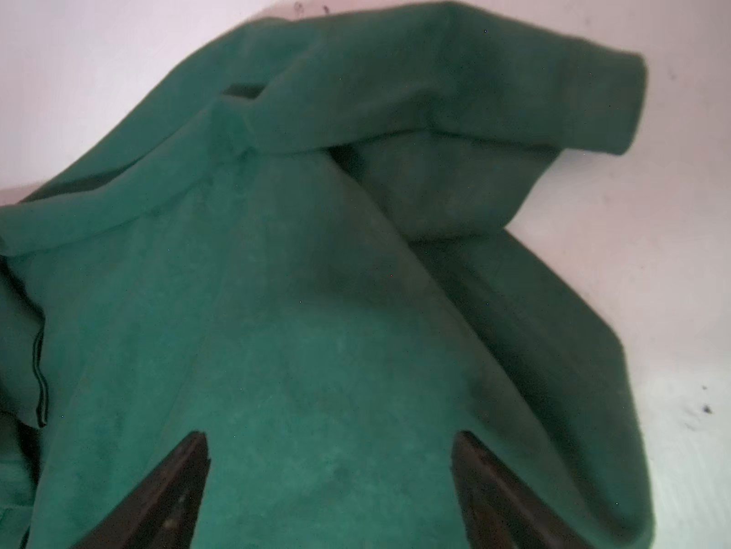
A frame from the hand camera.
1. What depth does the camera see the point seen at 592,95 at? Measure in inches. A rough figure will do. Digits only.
4
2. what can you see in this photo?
there's a rumpled piece of green fabric and two dark gripper fingers at the bottom edge.
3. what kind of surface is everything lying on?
it's a pale, whitish surface with a few small dark marks on it.
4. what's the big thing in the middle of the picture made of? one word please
fabric
